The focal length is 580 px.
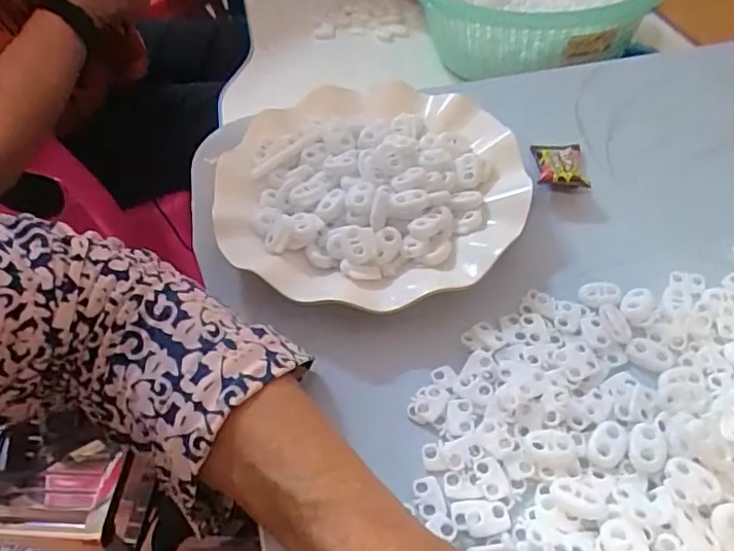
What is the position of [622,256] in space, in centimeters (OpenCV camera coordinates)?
(14.4, -1.1, 33.0)

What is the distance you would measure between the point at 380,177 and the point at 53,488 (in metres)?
0.74

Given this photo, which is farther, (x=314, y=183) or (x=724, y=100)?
(x=724, y=100)

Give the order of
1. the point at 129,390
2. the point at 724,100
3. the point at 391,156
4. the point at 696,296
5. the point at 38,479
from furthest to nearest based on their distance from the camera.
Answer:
the point at 38,479
the point at 724,100
the point at 391,156
the point at 696,296
the point at 129,390

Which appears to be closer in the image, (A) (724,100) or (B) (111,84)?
(A) (724,100)

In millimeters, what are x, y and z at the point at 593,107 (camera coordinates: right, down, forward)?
(163, -121, 420)

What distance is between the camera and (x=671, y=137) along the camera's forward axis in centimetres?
40.3

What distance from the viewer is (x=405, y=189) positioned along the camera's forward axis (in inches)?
13.43

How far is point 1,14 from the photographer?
607 mm

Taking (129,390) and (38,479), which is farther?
(38,479)

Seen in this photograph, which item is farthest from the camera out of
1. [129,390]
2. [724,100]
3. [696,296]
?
[724,100]

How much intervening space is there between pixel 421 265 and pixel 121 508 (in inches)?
32.49

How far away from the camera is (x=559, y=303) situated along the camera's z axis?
31.2cm

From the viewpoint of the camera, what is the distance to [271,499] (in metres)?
0.22

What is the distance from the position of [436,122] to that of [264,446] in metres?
0.25

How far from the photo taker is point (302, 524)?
20.4cm

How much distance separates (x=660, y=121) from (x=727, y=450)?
0.25 meters

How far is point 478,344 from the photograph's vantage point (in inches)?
11.77

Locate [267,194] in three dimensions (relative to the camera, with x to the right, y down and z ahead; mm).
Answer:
(-61, -49, 356)

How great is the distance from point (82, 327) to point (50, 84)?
547 mm

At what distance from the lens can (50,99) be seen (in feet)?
2.26

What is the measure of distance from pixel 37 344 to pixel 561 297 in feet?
0.83

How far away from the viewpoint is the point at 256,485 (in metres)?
0.22
